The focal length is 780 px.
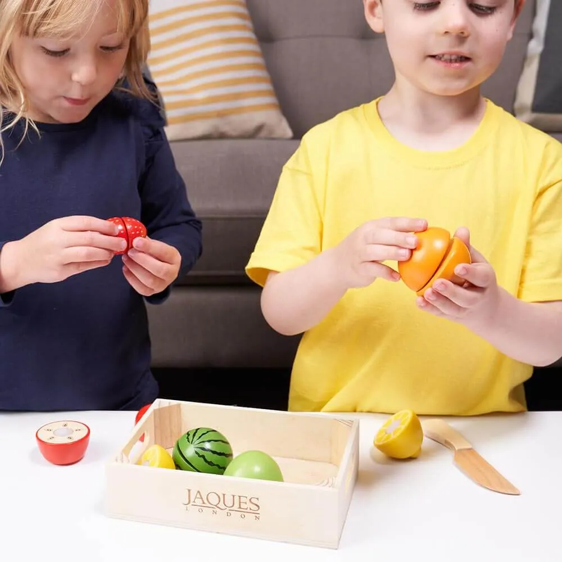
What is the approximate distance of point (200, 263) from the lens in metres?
1.88

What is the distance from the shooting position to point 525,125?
109cm

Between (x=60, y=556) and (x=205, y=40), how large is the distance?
1650 millimetres

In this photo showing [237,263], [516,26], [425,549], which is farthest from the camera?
[516,26]

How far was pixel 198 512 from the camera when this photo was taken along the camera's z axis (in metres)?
0.69

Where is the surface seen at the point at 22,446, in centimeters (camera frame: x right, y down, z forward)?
(-28, 18, 84)

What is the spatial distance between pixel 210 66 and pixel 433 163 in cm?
116

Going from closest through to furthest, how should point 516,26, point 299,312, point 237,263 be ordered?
point 299,312, point 237,263, point 516,26

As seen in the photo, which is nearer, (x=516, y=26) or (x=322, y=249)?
(x=322, y=249)

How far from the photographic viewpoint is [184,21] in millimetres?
2064

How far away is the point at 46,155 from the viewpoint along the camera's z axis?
109 cm

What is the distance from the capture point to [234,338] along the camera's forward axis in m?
1.99

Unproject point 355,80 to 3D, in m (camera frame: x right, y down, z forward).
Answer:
(0.21, -0.58, 2.24)

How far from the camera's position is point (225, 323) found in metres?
1.98

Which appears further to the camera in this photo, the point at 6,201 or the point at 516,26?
the point at 516,26

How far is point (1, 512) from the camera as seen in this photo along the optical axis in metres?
0.71

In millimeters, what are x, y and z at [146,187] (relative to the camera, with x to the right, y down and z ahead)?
(-207, -144, 1202)

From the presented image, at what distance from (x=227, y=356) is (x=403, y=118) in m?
1.07

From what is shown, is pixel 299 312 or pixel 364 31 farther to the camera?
pixel 364 31

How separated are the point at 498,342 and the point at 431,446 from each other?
175 mm

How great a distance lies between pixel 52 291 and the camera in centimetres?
110

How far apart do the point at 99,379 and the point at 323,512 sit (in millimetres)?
577

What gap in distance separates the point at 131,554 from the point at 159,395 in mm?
1327
